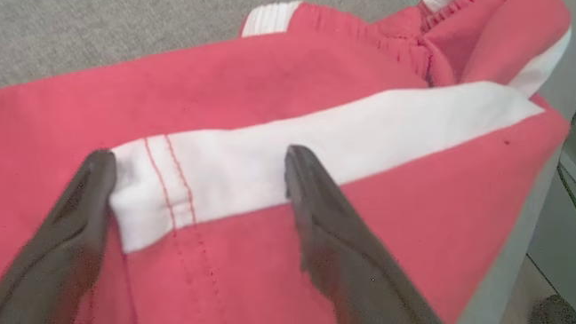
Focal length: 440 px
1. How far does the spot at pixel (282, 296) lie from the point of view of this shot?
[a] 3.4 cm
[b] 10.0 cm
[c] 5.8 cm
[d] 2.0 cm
[b]
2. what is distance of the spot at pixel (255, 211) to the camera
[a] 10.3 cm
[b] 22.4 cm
[a]
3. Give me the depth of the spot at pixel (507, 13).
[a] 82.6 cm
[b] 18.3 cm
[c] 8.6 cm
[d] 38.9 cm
[b]
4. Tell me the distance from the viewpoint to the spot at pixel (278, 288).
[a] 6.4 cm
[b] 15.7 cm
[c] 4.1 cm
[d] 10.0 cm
[d]
